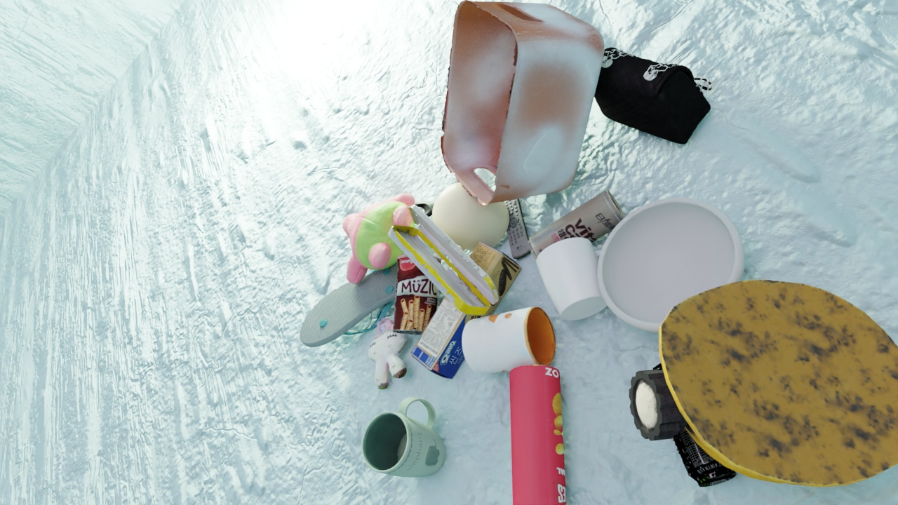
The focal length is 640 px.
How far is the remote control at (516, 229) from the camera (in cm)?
102.0
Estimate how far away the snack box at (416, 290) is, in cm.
102.5
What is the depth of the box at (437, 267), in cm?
95.2
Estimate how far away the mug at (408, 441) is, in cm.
91.4
